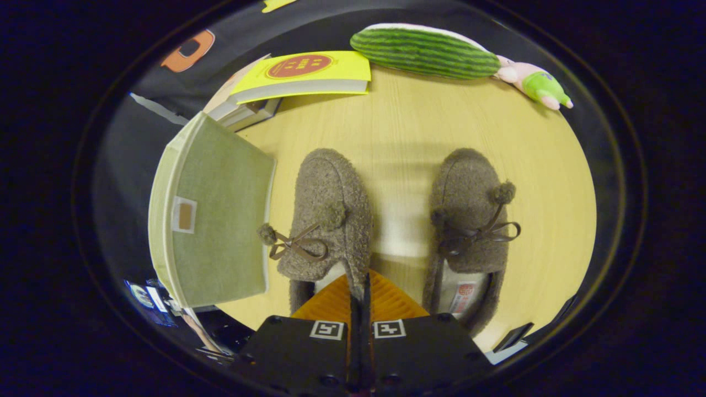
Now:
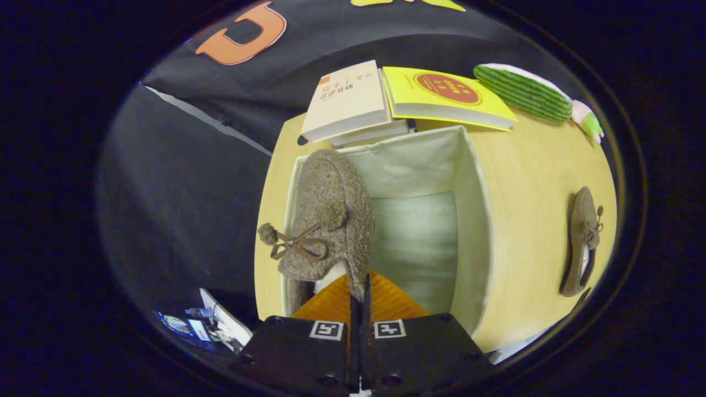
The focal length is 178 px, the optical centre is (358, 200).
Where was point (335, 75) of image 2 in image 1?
[239, 72]
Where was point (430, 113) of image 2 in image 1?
[259, 95]
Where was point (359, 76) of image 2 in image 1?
[243, 72]
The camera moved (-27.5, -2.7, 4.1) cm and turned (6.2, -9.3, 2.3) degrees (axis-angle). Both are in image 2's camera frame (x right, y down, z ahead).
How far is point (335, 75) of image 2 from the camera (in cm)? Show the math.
Match in image 1: (239, 72)
Lens distortion: too large to triangulate
Depth ≈ 35.8 cm
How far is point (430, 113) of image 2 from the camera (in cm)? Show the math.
Match in image 1: (259, 95)
Lens distortion: too large to triangulate
Depth ≈ 24.6 cm
